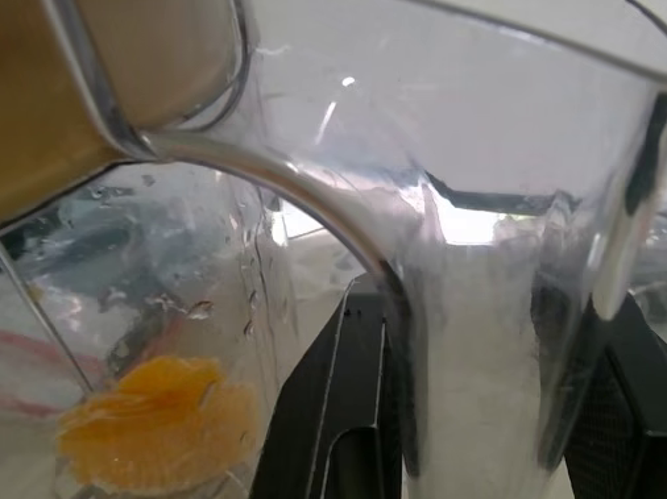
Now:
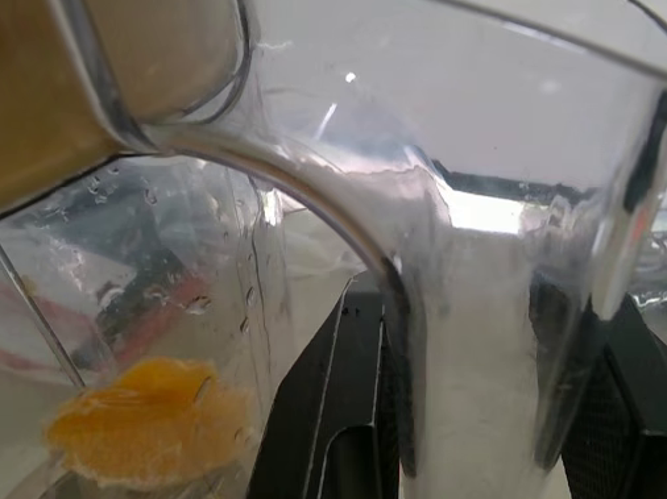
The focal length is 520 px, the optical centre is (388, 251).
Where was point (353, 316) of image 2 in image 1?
on the gripper
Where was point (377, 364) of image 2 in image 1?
on the gripper
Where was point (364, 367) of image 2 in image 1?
on the gripper
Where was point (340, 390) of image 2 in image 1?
on the gripper
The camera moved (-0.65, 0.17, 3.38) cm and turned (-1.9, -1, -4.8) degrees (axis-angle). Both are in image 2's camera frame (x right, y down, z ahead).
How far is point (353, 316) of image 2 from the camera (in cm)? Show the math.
Same point in image 1: it moves with the camera, so can't triangulate
Estimated depth ≈ 7.2 cm
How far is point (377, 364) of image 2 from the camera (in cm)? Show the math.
Same point in image 1: it moves with the camera, so can't triangulate
Estimated depth ≈ 6.7 cm
